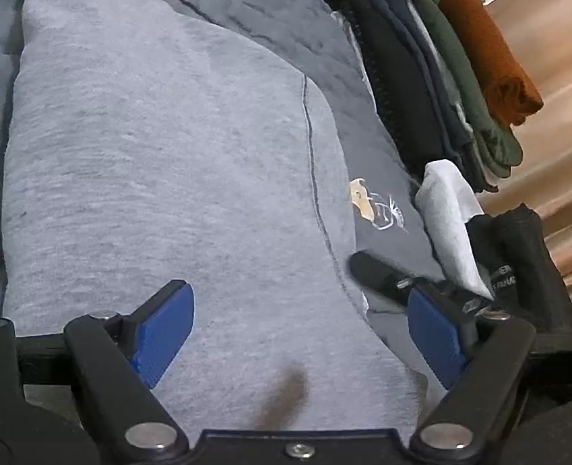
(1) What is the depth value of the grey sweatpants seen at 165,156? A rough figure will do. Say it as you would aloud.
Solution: one hundred eighty-nine millimetres
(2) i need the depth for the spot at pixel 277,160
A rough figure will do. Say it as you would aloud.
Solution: two hundred seventy-three millimetres
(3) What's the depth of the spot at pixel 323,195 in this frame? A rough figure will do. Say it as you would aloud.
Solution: three hundred millimetres
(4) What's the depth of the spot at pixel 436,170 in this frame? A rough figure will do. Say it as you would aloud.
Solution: six hundred fifty-eight millimetres
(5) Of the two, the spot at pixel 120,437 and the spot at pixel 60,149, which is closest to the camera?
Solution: the spot at pixel 120,437
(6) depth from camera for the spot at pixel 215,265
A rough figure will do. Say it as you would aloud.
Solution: one hundred ninety-four millimetres
